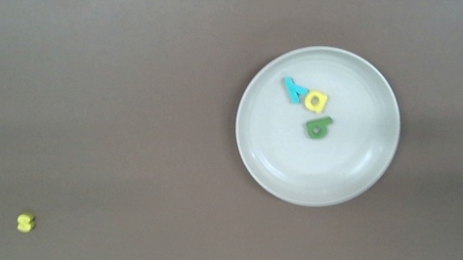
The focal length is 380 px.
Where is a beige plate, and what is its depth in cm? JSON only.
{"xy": [276, 175], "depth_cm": 49.2}
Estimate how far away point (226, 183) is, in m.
0.511
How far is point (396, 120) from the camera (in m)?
0.454
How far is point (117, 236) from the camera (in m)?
0.541
